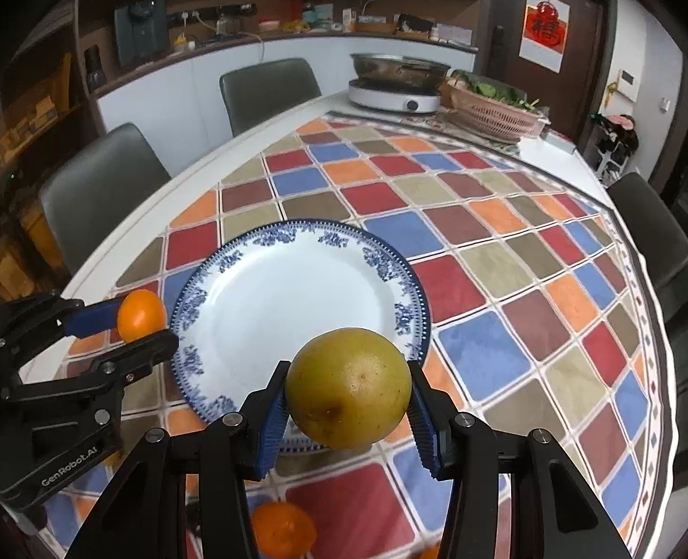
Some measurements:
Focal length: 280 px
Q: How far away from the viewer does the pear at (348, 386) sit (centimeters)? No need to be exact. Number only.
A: 7
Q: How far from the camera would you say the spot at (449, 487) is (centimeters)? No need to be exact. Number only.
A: 13
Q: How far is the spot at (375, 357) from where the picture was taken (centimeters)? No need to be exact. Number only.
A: 8
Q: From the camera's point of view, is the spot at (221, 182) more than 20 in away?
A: No.
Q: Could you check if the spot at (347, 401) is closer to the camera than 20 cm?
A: Yes.
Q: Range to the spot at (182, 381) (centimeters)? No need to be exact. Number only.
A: 17
